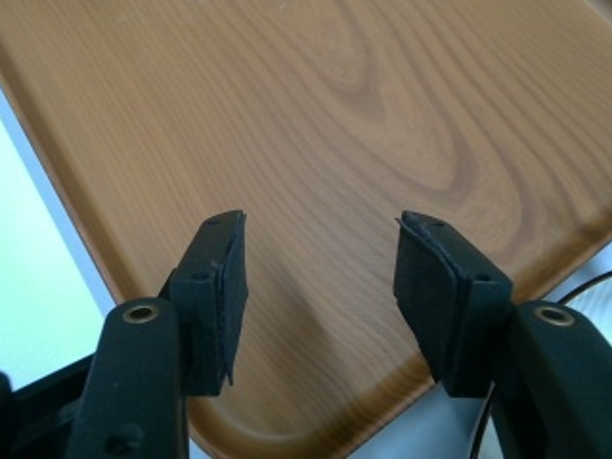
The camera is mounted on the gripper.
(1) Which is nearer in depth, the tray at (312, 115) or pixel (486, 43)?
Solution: The tray at (312, 115).
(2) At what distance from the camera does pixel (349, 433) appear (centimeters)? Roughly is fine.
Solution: Roughly 13 cm.
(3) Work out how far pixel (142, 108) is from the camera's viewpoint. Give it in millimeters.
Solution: Roughly 160 mm.
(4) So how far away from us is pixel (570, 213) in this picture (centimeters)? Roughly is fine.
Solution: Roughly 17 cm.
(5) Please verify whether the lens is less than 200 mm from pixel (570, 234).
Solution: Yes.
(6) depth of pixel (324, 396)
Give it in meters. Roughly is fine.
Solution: Roughly 0.13 m.
